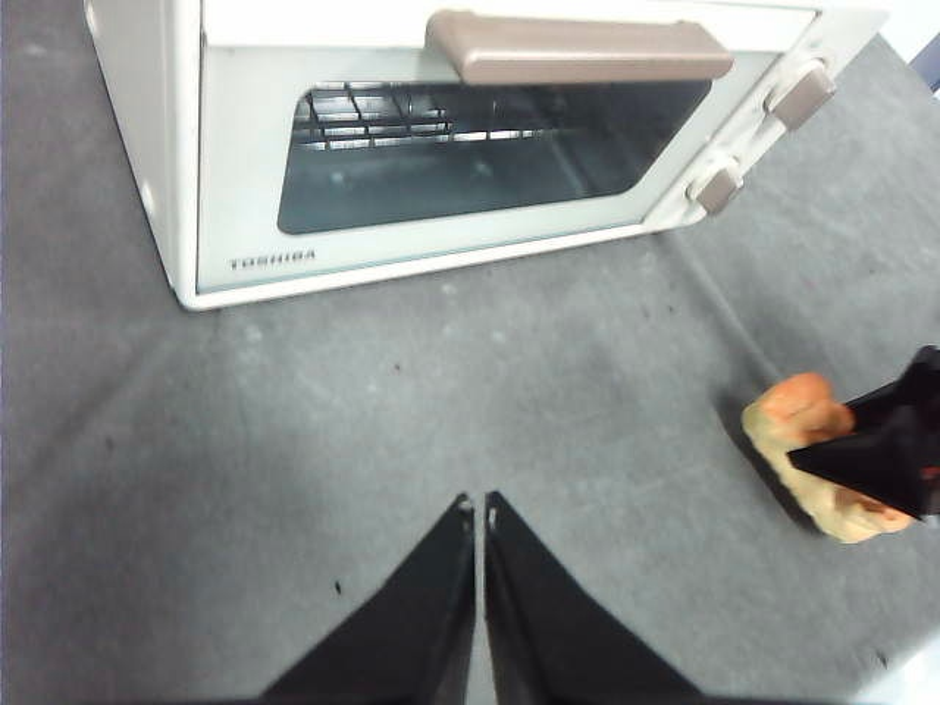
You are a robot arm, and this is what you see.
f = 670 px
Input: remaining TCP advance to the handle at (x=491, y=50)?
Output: Approximately 13.2 cm.
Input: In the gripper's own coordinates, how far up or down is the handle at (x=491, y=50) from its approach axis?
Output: Up by 8.8 cm.
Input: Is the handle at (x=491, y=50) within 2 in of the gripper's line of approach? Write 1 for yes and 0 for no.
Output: 0
